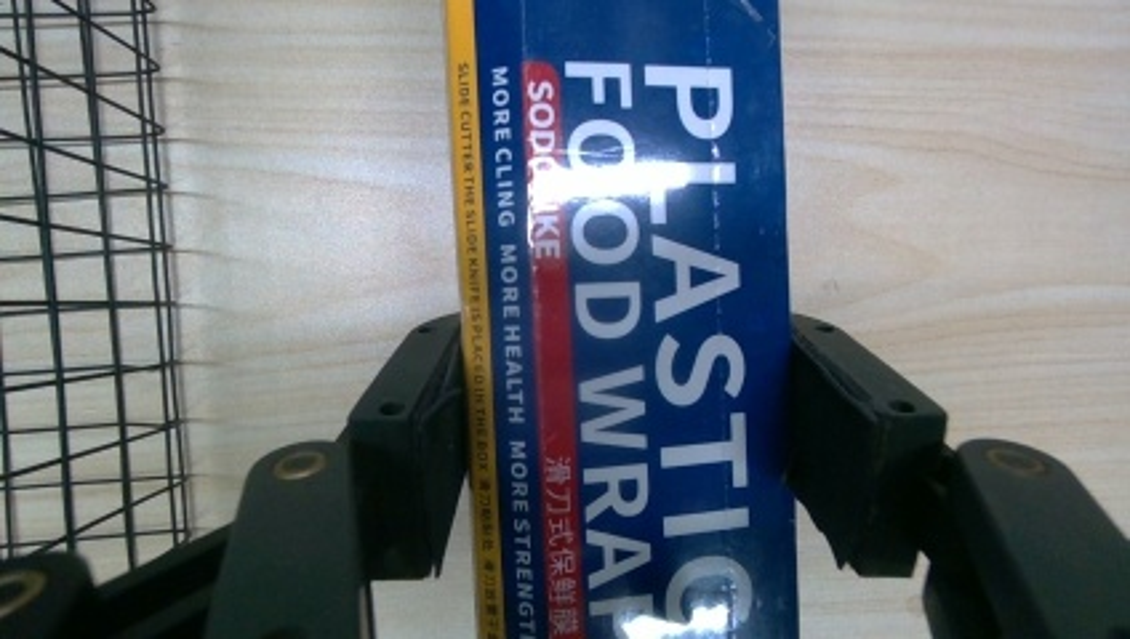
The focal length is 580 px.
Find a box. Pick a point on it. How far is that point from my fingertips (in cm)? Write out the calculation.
Where the fingertips would meet: at (614, 358), depth ≈ 11.4 cm
Box: at (616, 147), depth ≈ 7.8 cm
Forward = object depth − fingertip depth = 7.8 − 11.4 = -3.6 cm
Right of the fingertips ≈ -0.3 cm
Down from the fingertips ≈ -3.1 cm
Distance = √(forward² + right² + down²) = √((-3.6)² + (-0.3)² + (-3.1)²) = 4.8 cm
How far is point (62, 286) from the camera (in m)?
0.13
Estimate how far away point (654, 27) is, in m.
0.08
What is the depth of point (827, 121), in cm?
14.1
